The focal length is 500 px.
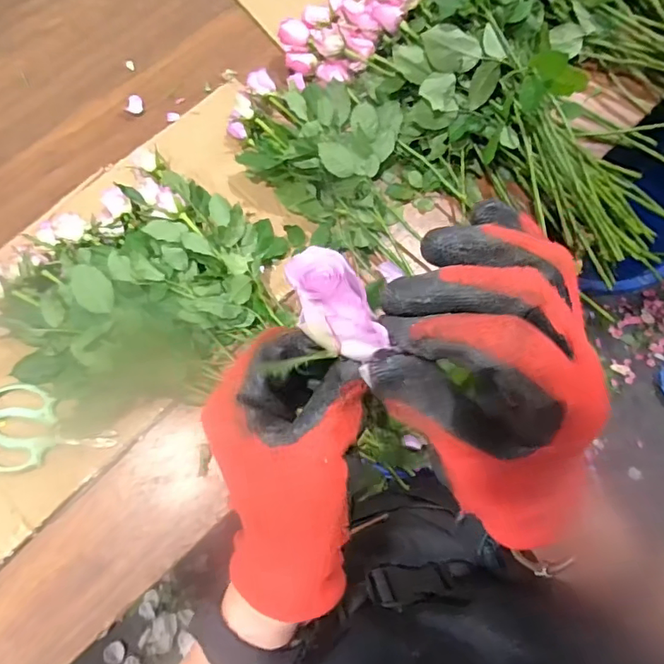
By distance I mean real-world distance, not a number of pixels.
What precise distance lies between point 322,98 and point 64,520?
0.635 m

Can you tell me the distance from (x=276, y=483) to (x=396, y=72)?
643mm

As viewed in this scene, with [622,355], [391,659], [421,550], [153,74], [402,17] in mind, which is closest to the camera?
[391,659]

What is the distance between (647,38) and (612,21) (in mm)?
59

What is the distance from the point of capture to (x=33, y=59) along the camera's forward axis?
786mm

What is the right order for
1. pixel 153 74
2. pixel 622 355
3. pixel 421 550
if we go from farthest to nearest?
pixel 622 355 → pixel 153 74 → pixel 421 550

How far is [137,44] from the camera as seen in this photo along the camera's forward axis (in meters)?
0.788

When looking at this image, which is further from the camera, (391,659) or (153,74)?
(153,74)

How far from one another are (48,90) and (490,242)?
32.45 inches

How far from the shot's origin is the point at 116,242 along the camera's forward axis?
0.654 m

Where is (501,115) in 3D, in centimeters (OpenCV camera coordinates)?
(23.2, -29.6, 68.6)

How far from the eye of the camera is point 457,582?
354mm

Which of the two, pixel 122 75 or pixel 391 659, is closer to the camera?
pixel 391 659

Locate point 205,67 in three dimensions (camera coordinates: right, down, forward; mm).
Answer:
(-199, -416, 788)

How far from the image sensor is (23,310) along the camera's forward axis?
61.2 centimetres

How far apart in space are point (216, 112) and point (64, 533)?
0.605 m

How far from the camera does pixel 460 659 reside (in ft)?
0.878

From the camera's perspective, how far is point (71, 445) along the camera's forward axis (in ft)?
2.015

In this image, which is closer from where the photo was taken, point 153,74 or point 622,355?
point 153,74

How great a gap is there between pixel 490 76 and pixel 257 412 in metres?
0.617

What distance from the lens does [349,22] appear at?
746 millimetres

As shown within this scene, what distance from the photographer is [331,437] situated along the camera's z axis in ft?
0.725

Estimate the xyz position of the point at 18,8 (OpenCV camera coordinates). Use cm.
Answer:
(-51.3, -53.0, 82.1)
